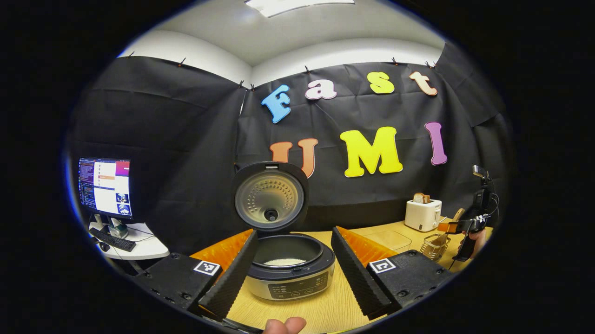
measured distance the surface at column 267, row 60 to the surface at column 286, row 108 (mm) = 1337
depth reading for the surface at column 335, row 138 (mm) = 787
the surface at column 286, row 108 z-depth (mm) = 935
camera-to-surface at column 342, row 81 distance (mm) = 791
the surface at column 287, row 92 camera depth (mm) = 948
